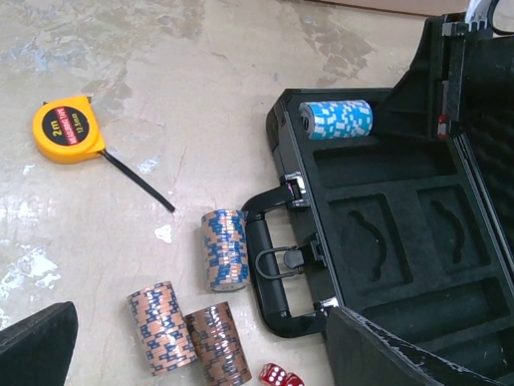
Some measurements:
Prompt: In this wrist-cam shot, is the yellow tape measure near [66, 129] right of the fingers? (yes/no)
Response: no

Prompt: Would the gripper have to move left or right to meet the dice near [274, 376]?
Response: right

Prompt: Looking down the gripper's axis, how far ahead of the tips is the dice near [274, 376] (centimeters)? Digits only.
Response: 8.3

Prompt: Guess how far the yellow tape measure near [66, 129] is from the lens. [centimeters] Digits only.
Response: 38.2

